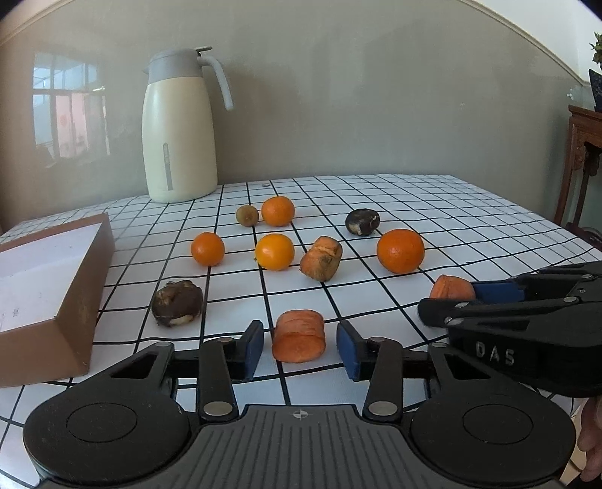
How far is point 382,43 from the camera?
48.4 cm

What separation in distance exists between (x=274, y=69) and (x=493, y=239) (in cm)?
50.6

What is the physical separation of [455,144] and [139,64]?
2.595ft

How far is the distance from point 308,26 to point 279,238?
0.517 metres

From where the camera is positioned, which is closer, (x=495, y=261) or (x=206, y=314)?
(x=206, y=314)

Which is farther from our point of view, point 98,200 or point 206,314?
point 98,200

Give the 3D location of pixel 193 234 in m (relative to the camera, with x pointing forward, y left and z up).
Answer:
(0.328, 0.131, 0.031)

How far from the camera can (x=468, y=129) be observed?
62.0 centimetres

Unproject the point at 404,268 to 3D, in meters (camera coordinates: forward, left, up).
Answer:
(0.228, -0.088, -0.007)

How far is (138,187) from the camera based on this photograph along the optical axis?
20.56 inches

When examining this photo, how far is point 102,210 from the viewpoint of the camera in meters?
0.438

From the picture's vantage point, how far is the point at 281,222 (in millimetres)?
333

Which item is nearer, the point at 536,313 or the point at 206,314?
the point at 536,313

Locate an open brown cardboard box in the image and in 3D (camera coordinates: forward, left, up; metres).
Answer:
[81,280], at (0.162, 0.163, -0.016)

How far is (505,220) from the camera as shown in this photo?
36.9cm

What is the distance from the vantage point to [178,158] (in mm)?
409

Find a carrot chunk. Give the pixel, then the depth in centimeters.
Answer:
(299, 336), 14.5 centimeters

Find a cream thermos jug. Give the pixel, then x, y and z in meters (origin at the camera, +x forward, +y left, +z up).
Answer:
(180, 130), at (0.394, 0.196, 0.211)

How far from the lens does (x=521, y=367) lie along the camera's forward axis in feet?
0.235

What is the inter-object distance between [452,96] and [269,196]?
570 millimetres
